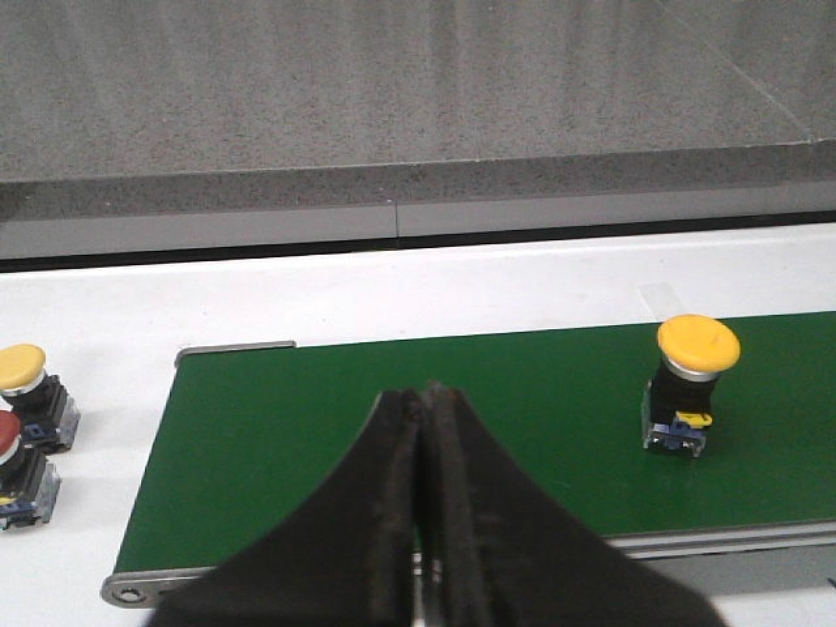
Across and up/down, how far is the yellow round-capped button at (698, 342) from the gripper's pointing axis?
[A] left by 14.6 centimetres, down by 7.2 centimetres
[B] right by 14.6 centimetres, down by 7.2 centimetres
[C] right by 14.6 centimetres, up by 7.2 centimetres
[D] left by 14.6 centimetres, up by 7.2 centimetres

B

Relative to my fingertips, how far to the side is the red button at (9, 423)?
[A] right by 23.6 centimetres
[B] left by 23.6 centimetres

B

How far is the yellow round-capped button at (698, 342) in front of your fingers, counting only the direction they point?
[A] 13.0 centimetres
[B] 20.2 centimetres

B

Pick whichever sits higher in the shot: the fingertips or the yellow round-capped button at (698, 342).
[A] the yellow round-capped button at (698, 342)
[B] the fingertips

A

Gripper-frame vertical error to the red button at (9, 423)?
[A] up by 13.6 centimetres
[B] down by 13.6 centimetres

B

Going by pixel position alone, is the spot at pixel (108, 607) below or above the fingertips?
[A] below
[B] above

A

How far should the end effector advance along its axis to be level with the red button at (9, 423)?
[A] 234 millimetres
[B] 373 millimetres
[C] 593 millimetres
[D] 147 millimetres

A

